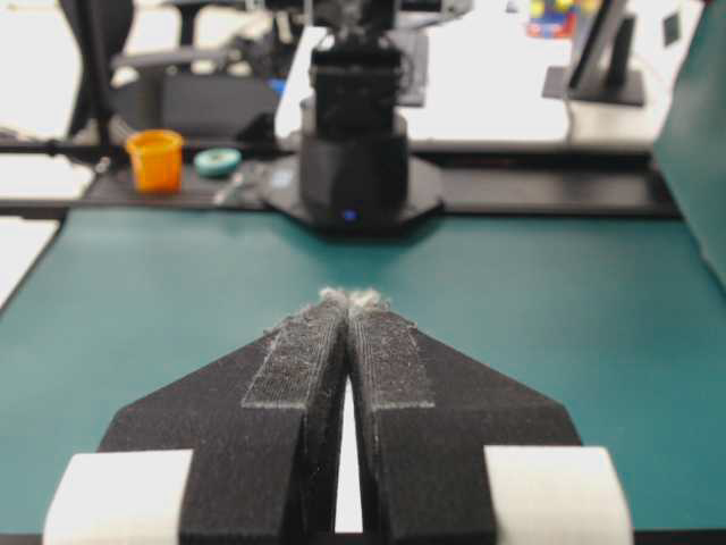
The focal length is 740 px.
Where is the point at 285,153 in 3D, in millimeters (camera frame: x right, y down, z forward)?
(-95, -168, 958)

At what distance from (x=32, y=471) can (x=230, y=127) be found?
1201 mm

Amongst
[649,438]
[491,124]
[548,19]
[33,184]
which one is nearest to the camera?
[649,438]

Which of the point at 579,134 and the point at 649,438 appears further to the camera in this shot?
the point at 579,134

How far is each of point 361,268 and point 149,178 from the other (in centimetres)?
30.3

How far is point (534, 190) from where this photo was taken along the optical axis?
0.913 meters

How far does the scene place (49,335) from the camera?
0.635 m

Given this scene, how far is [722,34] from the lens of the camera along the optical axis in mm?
689

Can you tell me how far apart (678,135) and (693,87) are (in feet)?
0.185

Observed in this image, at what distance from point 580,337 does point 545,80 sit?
2.501ft

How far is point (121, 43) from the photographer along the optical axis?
65.22 inches

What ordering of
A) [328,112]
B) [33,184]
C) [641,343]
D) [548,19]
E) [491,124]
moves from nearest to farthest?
[641,343] < [328,112] < [33,184] < [491,124] < [548,19]

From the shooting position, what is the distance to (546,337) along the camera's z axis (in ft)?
2.128

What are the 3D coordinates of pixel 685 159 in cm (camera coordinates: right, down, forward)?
(34.6, -13.1, 78.0)

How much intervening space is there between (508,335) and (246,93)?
1329mm

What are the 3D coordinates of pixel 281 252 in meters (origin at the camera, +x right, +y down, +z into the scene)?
(-0.080, -0.032, 0.768)

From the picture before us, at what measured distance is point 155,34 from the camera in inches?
107.42

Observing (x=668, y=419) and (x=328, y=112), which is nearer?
(x=668, y=419)

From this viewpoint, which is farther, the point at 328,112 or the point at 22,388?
the point at 328,112

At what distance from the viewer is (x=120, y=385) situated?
1.898 feet

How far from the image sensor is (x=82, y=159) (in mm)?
970

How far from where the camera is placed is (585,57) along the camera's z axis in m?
1.083

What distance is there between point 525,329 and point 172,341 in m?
0.309
